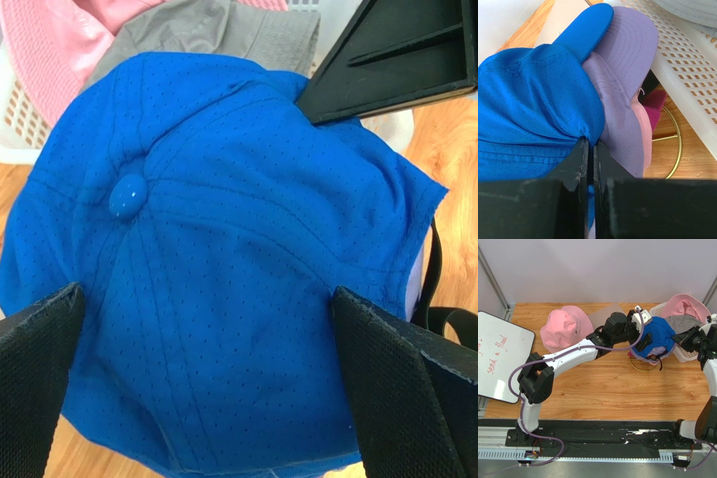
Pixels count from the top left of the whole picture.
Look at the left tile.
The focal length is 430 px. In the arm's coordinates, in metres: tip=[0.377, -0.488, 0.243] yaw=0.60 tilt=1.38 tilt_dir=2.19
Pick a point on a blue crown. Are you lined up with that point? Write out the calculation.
Blue crown: at (206, 249)
Where the gripper would land if lowered vertically: (206, 297)
Offset right in the image ≈ 0.002 m
Offset up in the image ≈ 0.006 m
Image right, in the arm's axes = (cos(yaw), sin(yaw)) = (cos(0.60), sin(0.60)) = (0.825, 0.565)
Image up, in the arm's axes = (-sin(yaw), cos(yaw)) = (-0.565, 0.825)
Move = offset right × image right + offset up × image up = 0.002 × (0.825, 0.565) + 0.006 × (-0.565, 0.825) = (-0.002, 0.006) m
Goal = tip + move = (0.377, -0.488) + (-0.002, 0.006) = (0.375, -0.482) m
Distance to move = √((-0.002)² + 0.006²) = 0.006 m
Lined up (within 0.02 m)? 0.006 < 0.02, so yes
